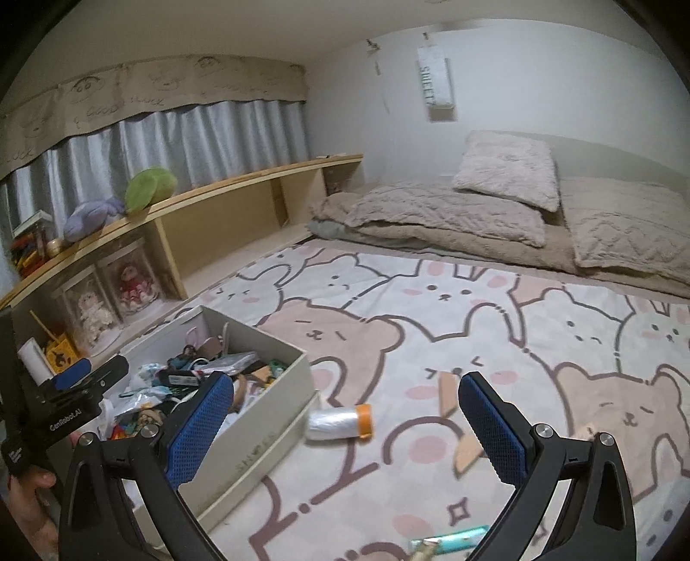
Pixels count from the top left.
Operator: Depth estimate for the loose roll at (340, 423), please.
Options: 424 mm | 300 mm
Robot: 300 mm
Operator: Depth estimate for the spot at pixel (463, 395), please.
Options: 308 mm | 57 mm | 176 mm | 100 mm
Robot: 100 mm
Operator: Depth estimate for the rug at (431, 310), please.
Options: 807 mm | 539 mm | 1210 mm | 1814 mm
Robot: 539 mm
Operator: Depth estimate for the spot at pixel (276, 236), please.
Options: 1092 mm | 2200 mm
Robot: 1092 mm
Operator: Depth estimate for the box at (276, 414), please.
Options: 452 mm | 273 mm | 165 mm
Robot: 273 mm
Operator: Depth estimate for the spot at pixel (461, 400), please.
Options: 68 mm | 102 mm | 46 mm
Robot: 102 mm
